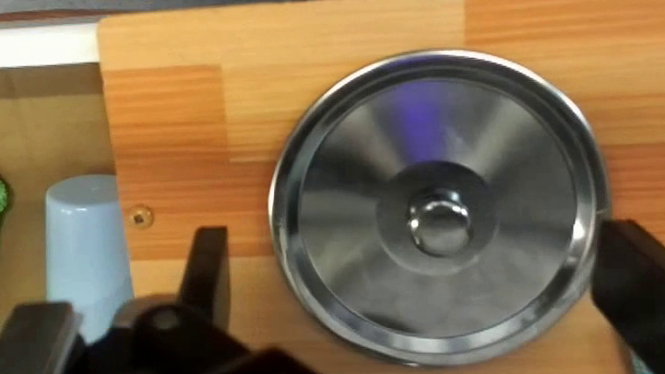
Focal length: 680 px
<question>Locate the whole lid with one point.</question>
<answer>356,228</answer>
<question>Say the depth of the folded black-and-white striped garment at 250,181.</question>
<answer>I'd need a view that shows the folded black-and-white striped garment, and this one doesn't.</answer>
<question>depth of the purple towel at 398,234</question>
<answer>I don't see the purple towel anywhere in the frame.</answer>
